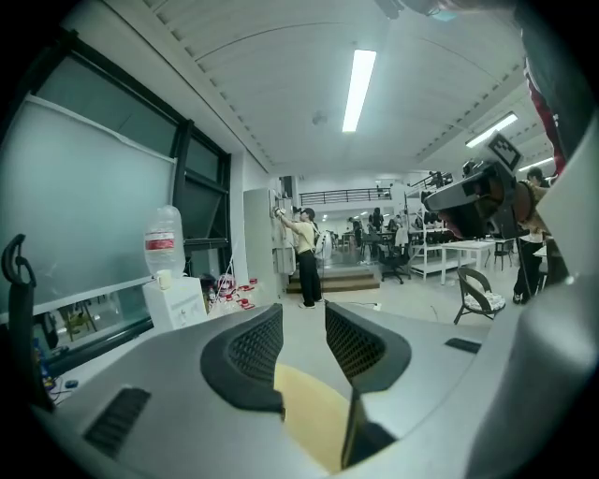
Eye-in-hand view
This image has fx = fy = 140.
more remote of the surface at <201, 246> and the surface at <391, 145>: The surface at <391, 145>
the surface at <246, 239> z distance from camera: 2.0 metres
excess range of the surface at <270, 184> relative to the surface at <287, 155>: 0.6 metres
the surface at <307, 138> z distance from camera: 2.3 metres
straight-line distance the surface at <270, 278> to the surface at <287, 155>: 2.5 metres
